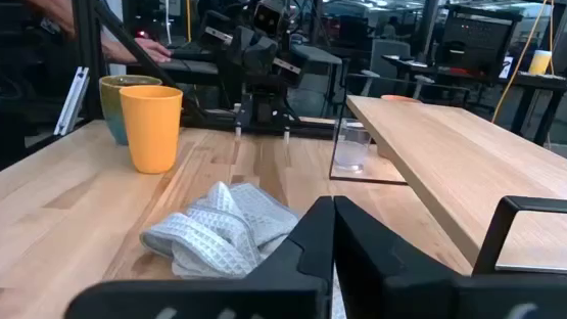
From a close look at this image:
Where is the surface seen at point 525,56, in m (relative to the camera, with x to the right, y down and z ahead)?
(2.031, -0.862, 2.615)

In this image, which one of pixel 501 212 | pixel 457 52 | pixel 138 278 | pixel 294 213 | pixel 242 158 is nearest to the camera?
pixel 501 212

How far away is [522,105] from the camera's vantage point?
11.296 feet

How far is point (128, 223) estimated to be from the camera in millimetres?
406

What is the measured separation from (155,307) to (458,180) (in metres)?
0.272

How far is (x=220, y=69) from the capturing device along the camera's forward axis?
117.9 centimetres

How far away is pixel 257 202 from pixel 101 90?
34.9 centimetres

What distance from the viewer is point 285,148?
0.702 metres

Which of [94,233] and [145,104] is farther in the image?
[145,104]

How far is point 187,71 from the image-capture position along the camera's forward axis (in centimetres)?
114.7

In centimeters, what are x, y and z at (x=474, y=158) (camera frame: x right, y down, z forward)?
(18.9, 0.0, 31.5)

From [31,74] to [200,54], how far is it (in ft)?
1.952

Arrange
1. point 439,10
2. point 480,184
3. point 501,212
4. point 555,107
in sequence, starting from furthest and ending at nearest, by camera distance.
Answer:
1. point 439,10
2. point 555,107
3. point 480,184
4. point 501,212

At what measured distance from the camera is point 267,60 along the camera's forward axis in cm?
54.4

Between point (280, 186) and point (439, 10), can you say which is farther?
point (439, 10)

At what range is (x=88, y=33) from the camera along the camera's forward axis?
2.224 feet

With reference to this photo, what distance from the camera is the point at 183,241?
0.311m

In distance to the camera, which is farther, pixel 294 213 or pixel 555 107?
pixel 555 107

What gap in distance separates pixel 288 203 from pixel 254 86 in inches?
13.15

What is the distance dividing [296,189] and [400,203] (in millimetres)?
170

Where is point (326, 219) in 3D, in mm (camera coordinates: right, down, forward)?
(11, 15, 85)

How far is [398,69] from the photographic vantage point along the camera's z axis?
259.8 centimetres

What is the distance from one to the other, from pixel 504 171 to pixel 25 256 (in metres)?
0.464
